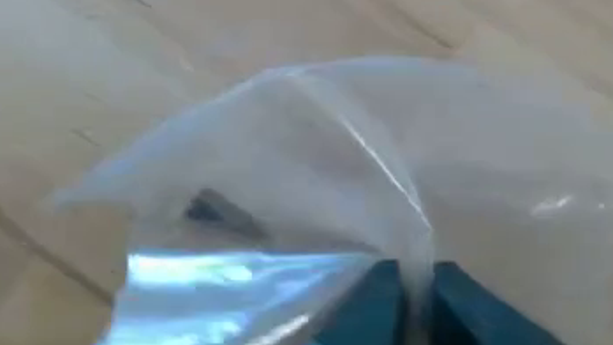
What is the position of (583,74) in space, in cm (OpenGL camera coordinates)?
(4.0, 1.4, -7.8)

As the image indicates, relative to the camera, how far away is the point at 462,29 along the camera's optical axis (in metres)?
0.08

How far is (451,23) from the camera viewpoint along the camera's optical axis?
8.0cm

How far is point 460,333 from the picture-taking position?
7.8cm

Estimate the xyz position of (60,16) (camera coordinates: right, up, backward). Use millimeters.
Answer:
(-34, 22, -85)

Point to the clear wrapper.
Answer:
(383, 196)

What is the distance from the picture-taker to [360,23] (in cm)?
8.1

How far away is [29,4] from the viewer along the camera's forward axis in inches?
3.35

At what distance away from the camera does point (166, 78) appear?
8.3cm

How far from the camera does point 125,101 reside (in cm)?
8.3

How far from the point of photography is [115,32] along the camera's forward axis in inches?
3.30

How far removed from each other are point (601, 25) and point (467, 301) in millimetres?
44
